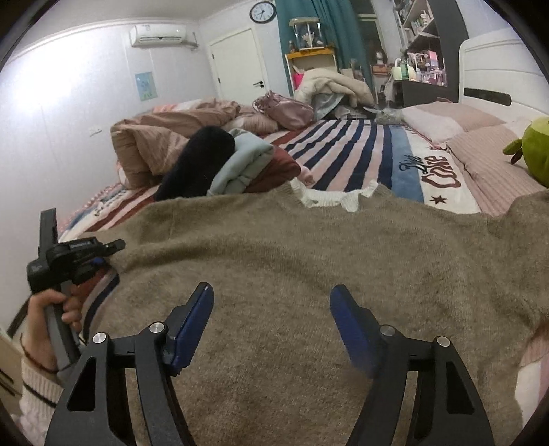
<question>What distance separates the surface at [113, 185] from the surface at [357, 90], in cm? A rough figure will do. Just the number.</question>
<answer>192</answer>
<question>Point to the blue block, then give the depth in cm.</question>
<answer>blue block not visible</answer>
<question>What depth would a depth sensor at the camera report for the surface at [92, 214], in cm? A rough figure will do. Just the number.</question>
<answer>59</answer>
